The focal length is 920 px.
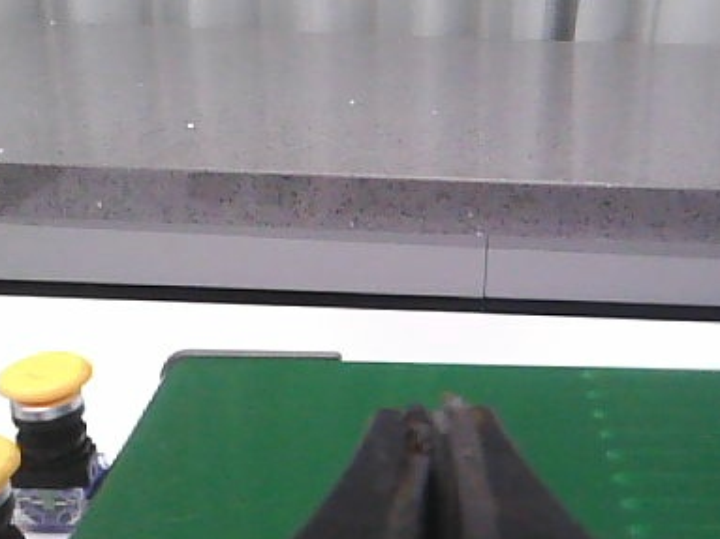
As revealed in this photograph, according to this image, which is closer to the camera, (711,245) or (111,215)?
(711,245)

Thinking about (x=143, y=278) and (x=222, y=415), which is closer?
(x=222, y=415)

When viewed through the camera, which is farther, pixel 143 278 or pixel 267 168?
pixel 143 278

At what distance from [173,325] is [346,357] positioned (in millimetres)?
122

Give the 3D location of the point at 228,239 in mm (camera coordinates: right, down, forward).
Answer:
(-88, -20, 629)

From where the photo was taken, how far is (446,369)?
16.35 inches

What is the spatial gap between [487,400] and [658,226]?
0.255 meters

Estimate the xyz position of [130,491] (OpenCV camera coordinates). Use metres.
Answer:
(-0.080, 0.078, 0.333)

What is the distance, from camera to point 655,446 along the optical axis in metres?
0.354

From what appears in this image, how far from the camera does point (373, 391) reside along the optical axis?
0.397 m

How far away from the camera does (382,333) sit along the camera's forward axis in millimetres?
602

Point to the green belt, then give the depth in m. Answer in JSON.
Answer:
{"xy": [672, 485], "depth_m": 0.330}

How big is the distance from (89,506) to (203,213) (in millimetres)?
317

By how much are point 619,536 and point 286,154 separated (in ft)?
1.294

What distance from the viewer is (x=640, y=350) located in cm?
57.5

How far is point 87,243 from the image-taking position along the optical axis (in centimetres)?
64.3

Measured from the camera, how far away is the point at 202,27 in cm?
107.7

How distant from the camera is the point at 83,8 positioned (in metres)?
1.035
